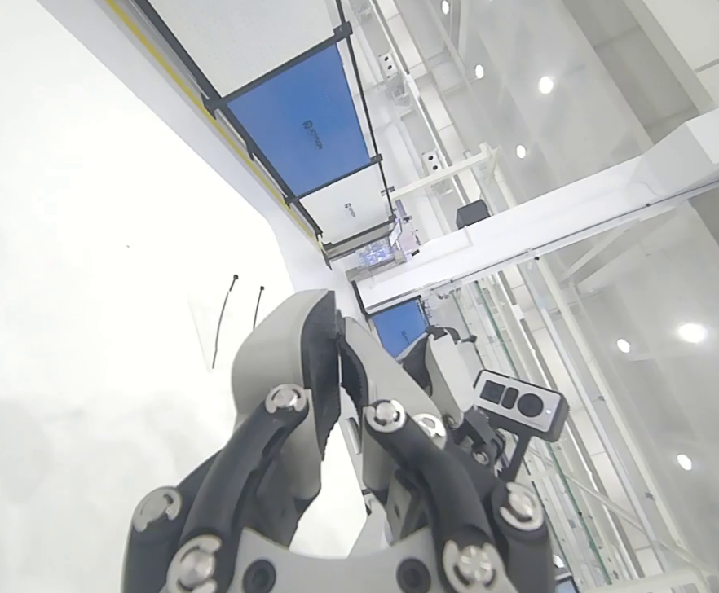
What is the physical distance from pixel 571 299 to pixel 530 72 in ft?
8.354

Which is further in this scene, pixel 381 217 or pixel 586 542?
pixel 586 542

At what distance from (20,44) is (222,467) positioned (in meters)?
0.366

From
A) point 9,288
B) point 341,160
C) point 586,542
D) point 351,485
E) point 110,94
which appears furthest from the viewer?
point 586,542

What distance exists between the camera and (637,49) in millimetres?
3030

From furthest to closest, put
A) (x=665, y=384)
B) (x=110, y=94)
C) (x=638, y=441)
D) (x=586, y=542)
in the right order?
(x=586, y=542), (x=638, y=441), (x=665, y=384), (x=110, y=94)

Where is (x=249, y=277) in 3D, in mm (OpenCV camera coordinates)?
(-162, -27, 531)

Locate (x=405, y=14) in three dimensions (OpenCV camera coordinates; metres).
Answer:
(0.595, -3.737, 5.118)

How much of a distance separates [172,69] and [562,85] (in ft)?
11.484

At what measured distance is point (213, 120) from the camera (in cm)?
229.4

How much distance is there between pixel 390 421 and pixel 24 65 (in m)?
0.363

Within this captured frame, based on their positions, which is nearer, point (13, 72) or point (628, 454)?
point (13, 72)

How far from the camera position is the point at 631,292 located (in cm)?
386.7

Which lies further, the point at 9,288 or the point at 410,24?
the point at 410,24

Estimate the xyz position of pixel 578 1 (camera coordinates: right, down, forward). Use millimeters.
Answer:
(1868, -2536, 3370)

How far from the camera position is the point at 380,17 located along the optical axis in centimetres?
493.6

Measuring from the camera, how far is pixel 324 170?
124.38 inches

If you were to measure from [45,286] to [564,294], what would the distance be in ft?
16.930

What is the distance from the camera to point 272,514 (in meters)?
0.081

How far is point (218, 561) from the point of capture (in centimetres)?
5.7

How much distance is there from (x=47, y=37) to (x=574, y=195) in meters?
3.532

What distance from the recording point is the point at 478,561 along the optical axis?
59 mm

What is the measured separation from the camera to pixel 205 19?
1852 mm
